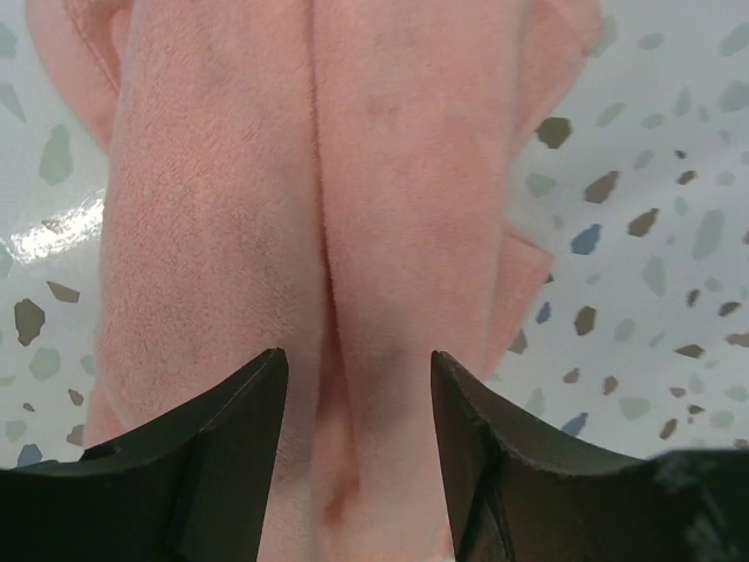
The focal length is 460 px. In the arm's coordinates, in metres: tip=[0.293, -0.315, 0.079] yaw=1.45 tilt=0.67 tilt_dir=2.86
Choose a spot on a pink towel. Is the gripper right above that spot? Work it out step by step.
Pink towel: pixel (310, 151)
Spot straight below the gripper: (350, 336)
Gap right in the picture: about -0.013 m
Gap up in the picture: about 0.069 m
Picture right, in the arm's axes = (cos(yaw), sin(yaw)) = (cos(1.45), sin(1.45)) = (0.121, 0.993)
Picture up, in the arm's axes = (-sin(yaw), cos(yaw)) = (-0.993, 0.121)
Move = gap right * picture right + gap up * picture up = -0.013 * (0.121, 0.993) + 0.069 * (-0.993, 0.121) = (-0.070, -0.005) m
Goal = tip + move = (0.293, -0.315) + (-0.070, -0.005) = (0.223, -0.320) m
Distance to move = sqrt((-0.070)^2 + (-0.005)^2) = 0.070 m
Lined up (within 0.02 m)? 0.070 >= 0.02, so no
